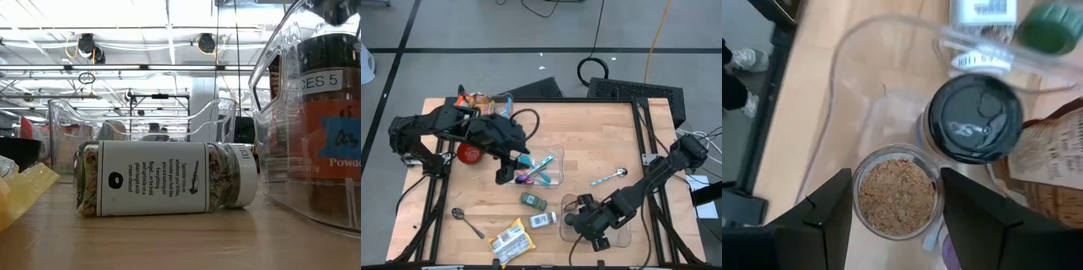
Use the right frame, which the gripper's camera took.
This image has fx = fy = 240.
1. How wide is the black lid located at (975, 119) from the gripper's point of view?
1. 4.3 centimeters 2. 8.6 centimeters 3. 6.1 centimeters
1
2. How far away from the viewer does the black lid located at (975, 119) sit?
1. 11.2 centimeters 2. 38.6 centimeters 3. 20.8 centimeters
1
